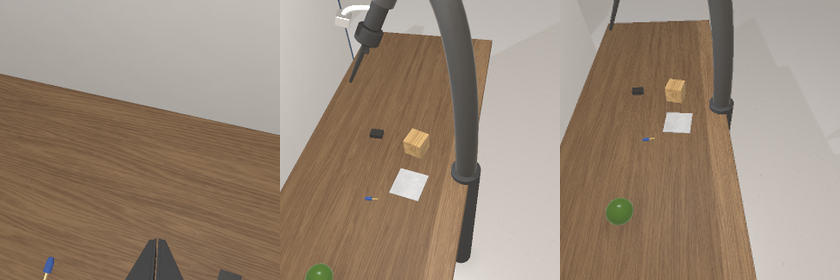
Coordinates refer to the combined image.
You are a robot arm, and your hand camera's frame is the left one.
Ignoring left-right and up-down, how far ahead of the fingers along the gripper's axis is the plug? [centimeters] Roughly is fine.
roughly 25 centimetres
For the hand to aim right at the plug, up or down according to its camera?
down
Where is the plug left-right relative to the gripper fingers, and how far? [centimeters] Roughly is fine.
16 centimetres left
